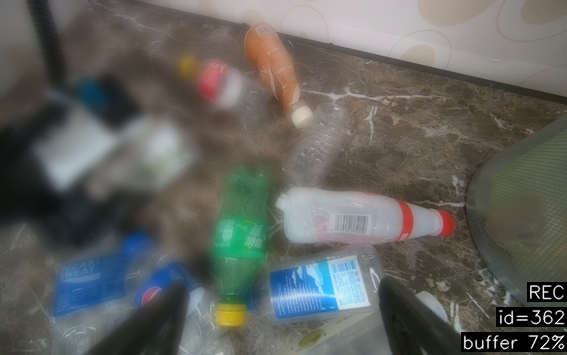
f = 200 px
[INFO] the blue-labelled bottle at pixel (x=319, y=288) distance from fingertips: 5 inches
